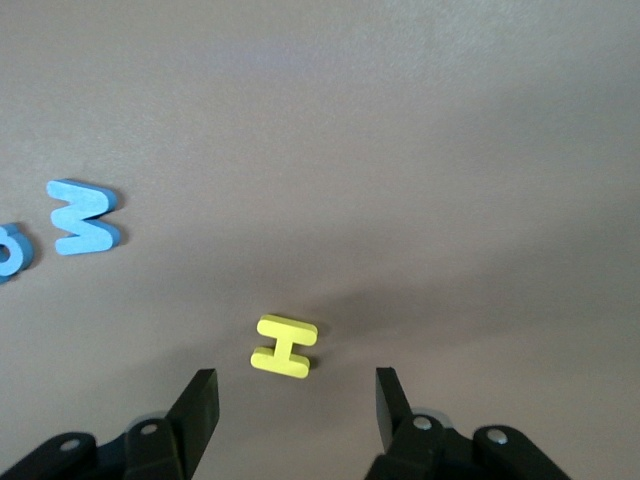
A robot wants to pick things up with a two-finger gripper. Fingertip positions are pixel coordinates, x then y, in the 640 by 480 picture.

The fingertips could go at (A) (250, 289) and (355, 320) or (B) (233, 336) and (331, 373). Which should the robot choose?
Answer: B

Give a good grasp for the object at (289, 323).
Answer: [[247, 396], [324, 280]]

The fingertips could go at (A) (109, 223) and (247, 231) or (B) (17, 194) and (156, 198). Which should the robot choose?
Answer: B

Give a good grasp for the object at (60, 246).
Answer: [[40, 214], [138, 217]]

